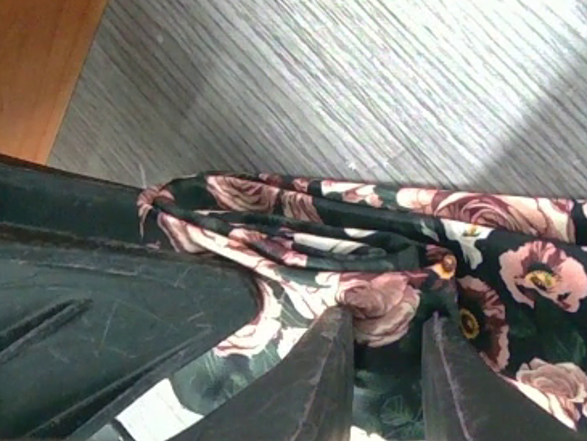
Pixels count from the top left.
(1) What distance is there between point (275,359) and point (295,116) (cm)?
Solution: 5.6 centimetres
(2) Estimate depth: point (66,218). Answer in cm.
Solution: 17.8 centimetres
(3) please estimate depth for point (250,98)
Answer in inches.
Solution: 6.8 inches
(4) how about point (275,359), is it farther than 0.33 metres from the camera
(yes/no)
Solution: no
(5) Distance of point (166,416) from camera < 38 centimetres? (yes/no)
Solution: yes
